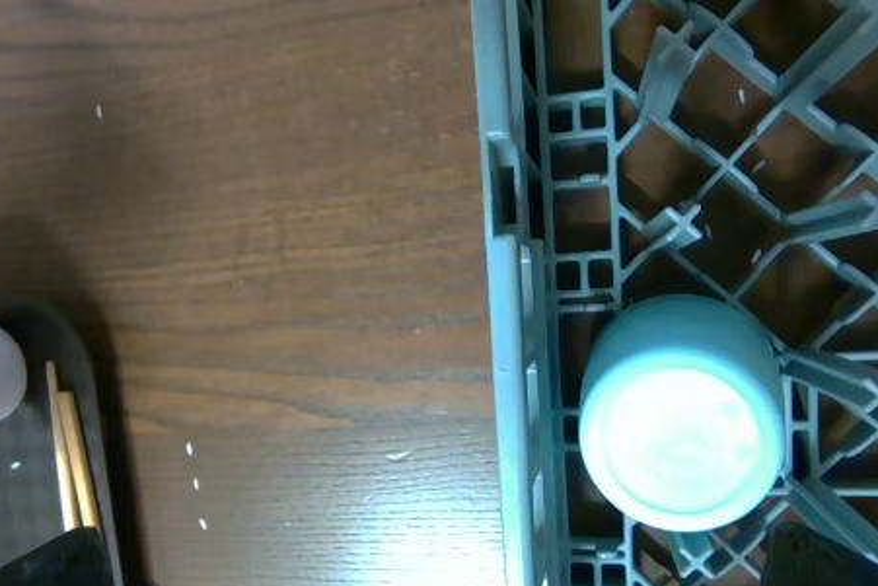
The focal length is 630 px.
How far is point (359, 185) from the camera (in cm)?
30.6
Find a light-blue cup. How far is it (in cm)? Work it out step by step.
Position in the image: (684, 396)
Edges: (581, 413), (783, 413)
Size in pixels = 783 - 581 = 202 px
Actual size ≈ 5.5 cm
Distance = focal length * actual size / size in pixels = 630 * 5.5 / 202 = 17.2 cm
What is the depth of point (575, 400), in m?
0.281
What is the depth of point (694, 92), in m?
0.266
